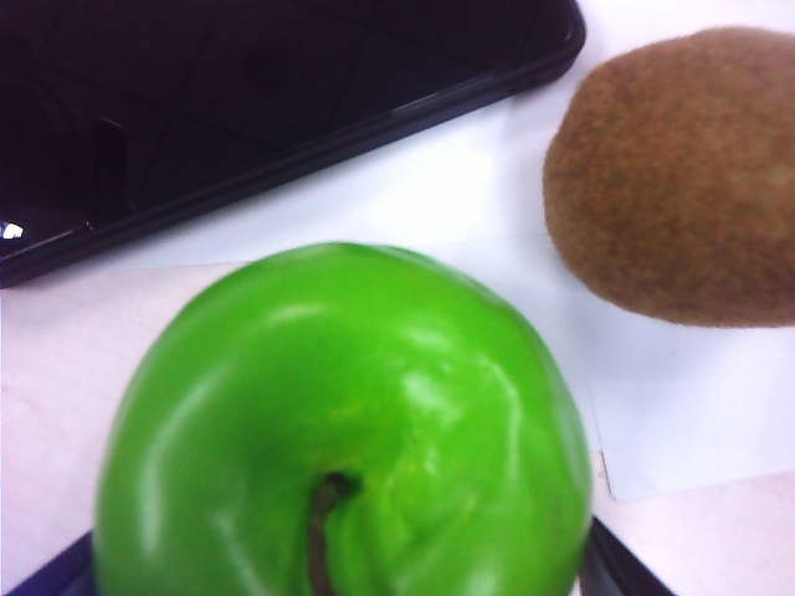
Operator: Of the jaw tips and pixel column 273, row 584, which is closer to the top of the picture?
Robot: The jaw tips.
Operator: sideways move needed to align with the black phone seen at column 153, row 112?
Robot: Left by 5.5 cm.
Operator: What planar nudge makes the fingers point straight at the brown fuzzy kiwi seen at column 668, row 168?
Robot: Right by 5.3 cm, then up by 5.0 cm.
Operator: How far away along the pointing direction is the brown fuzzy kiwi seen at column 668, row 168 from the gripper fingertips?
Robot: 3.3 cm.
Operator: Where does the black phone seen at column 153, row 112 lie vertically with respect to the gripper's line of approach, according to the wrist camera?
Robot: Up by 4.7 cm.
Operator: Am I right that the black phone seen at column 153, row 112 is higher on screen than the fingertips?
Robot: Yes.
